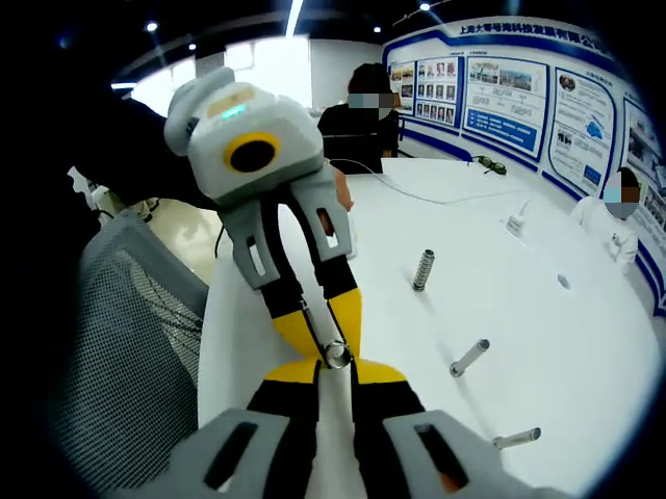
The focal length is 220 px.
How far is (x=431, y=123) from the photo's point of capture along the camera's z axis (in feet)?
8.526

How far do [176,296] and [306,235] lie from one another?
0.218 metres

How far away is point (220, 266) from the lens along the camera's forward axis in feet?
0.983

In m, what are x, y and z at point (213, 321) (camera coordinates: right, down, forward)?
(-0.147, 0.078, 0.225)

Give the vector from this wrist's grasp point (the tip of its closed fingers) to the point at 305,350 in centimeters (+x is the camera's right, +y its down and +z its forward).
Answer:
(-2.4, -0.3, 0.3)

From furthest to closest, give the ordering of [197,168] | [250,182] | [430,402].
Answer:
[430,402] > [250,182] > [197,168]

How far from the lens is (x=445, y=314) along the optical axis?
0.231 m

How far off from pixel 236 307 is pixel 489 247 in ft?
1.357

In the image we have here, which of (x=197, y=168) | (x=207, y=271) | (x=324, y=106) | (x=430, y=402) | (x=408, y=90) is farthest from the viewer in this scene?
(x=324, y=106)

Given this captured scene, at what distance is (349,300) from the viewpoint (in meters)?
0.131

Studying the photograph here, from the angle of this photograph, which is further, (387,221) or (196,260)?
(196,260)

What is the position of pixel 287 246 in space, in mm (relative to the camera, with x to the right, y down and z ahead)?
(-76, -16, 334)

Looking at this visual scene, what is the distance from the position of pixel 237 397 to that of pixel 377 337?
0.503ft

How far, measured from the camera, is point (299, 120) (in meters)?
0.087

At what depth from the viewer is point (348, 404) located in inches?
6.32

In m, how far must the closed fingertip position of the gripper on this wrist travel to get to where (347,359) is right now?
0.004

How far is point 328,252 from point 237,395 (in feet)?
0.531

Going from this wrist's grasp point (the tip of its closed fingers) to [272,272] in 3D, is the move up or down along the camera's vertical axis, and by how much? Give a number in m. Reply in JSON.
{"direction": "up", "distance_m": 0.052}

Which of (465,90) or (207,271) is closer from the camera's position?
(207,271)

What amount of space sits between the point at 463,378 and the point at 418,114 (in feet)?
12.331

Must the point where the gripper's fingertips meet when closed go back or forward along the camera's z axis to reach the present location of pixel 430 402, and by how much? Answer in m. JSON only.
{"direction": "forward", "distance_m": 0.029}

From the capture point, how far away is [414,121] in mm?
2953

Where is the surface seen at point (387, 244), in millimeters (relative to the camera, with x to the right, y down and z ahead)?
(79, -19, 335)

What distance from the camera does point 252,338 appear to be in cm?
21.2

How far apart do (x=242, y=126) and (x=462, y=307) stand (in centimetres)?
28.1

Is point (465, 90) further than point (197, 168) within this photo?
Yes

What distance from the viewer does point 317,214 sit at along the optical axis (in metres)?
0.138
